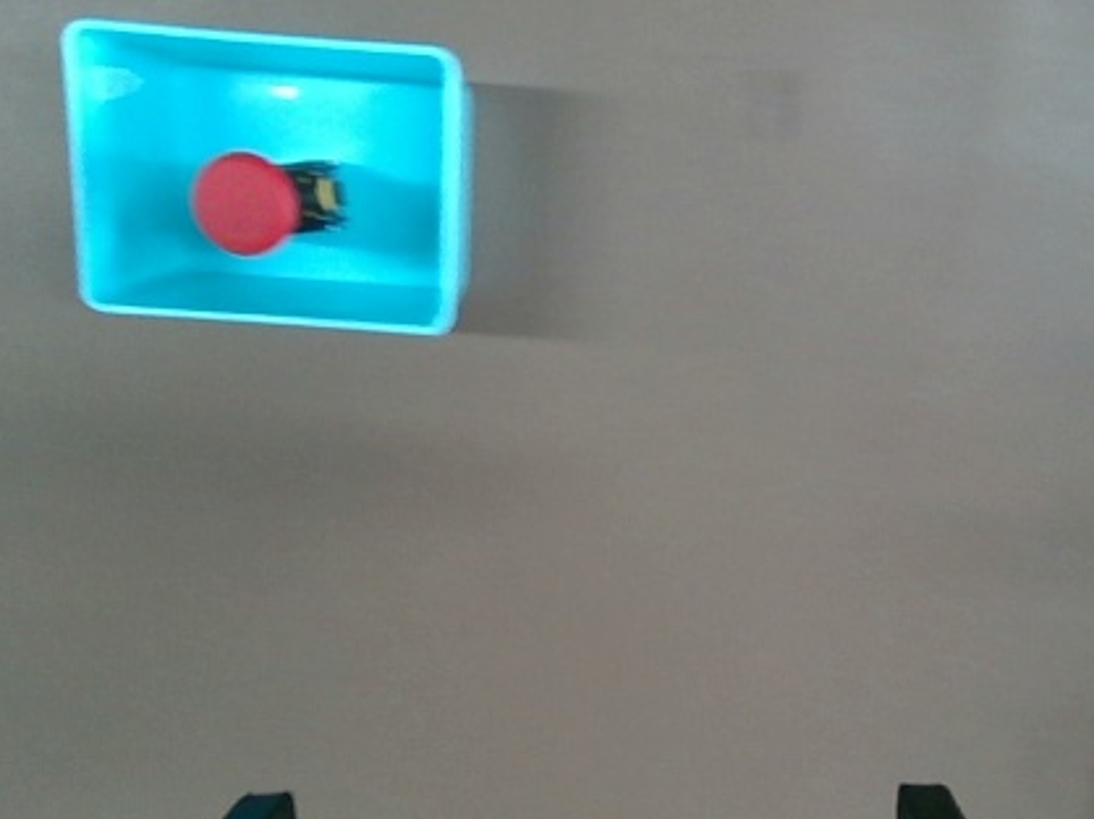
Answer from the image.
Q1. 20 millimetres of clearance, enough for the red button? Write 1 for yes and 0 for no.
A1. 0

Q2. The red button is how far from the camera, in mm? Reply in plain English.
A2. I'd estimate 381 millimetres.

